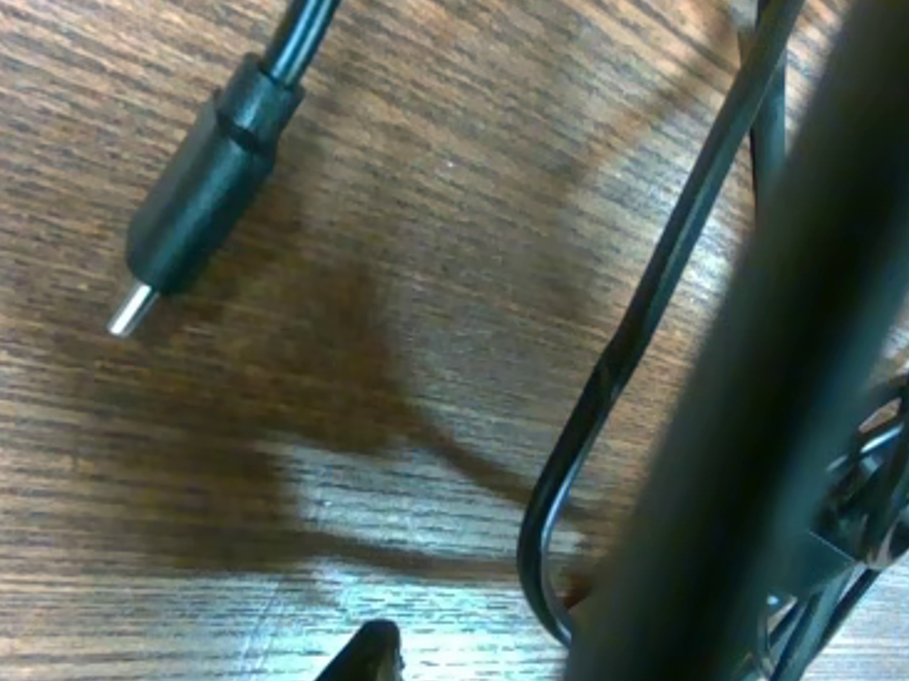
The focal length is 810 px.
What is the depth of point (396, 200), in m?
0.091
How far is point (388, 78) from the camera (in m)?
0.085
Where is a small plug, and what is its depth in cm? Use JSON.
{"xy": [207, 187], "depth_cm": 7.2}
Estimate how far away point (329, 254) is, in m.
0.089
